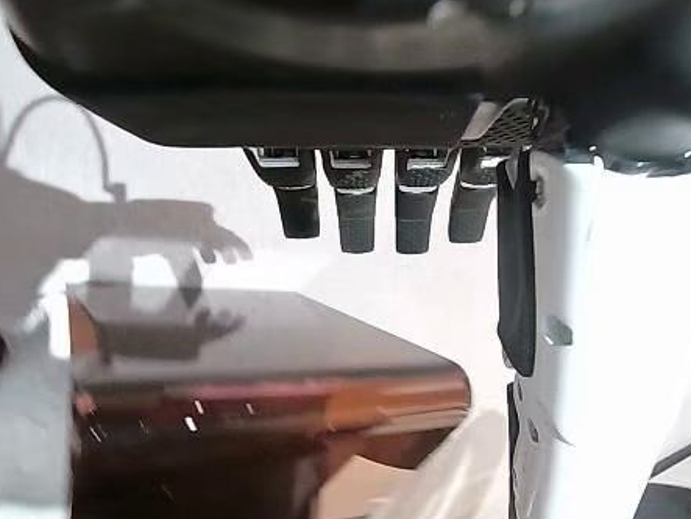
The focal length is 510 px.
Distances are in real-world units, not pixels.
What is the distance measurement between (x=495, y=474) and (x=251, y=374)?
2.146 feet

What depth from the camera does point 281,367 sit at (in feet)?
1.06

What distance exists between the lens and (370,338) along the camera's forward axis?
1.423ft

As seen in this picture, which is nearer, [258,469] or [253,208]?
[258,469]

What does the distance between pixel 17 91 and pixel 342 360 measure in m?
0.47

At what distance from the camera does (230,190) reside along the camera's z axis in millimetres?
675

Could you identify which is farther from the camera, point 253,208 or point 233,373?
point 253,208

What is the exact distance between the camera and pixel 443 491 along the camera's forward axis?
0.75 meters

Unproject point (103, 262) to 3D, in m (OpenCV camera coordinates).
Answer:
(-0.267, 0.005, 0.592)

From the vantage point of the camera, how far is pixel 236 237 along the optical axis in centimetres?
67.1

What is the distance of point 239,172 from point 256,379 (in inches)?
17.20

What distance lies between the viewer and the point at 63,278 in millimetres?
571

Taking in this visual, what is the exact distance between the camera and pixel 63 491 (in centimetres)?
54.9

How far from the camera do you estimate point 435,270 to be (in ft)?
2.70

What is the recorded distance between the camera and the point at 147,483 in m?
0.27

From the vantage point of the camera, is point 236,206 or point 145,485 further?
point 236,206

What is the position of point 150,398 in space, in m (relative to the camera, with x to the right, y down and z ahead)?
(-0.098, 0.071, 0.262)

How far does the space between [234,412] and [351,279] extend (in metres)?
0.48

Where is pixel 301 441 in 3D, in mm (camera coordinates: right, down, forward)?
(-26, 110, 302)

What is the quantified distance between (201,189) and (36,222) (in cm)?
17.8

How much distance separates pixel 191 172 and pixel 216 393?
1.416 feet
